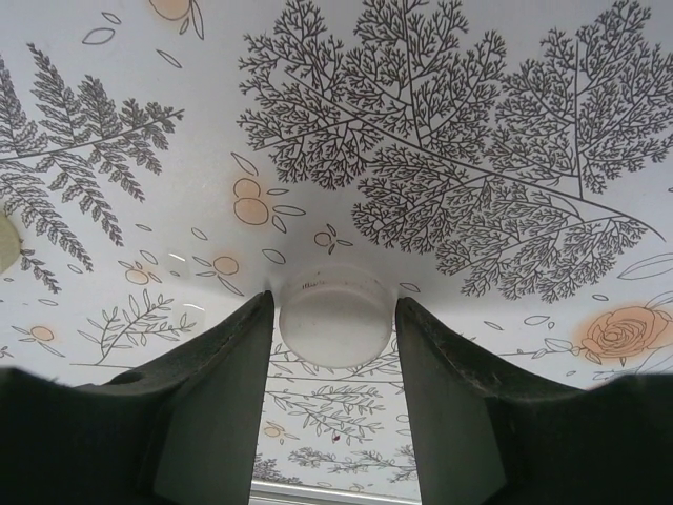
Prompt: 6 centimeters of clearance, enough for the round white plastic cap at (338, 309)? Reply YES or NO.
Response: YES

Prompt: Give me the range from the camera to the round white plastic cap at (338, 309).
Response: 13.9 centimeters

